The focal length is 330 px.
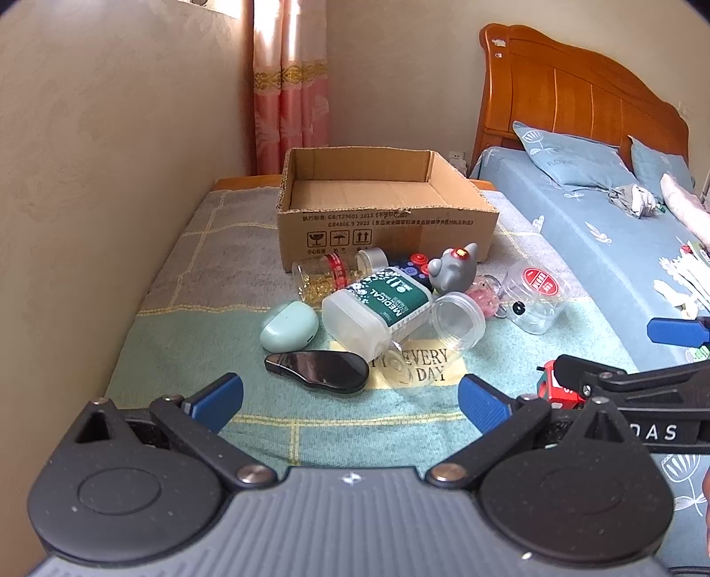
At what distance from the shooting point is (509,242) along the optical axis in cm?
45.0

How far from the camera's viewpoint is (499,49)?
3.409 feet

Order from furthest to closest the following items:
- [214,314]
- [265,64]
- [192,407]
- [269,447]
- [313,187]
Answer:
[265,64] > [313,187] > [214,314] > [269,447] > [192,407]

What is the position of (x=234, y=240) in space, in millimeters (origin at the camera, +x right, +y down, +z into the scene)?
(-151, -74, 407)

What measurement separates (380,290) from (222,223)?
281 millimetres

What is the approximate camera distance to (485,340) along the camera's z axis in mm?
307

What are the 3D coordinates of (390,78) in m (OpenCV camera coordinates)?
(0.175, -0.985, 1.242)

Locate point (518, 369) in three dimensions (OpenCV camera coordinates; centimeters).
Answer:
(15.8, 6.7, 28.0)

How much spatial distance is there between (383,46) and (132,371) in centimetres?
150.6

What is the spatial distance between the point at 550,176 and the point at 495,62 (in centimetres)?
57.2

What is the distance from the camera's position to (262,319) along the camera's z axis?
0.318m

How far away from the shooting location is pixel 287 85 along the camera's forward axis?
691 millimetres

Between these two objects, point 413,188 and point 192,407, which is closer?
point 192,407

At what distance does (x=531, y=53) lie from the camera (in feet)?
3.391

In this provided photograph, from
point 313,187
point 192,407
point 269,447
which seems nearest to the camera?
point 192,407

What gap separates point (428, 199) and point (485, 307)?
10.09 inches

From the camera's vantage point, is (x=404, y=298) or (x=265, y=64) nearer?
(x=404, y=298)

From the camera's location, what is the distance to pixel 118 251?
27.9 centimetres

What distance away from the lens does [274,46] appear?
61.1cm

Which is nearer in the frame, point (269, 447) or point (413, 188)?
point (269, 447)

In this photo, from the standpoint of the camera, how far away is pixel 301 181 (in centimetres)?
53.7

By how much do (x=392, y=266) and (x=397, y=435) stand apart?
17.9cm

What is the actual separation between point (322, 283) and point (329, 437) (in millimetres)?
145
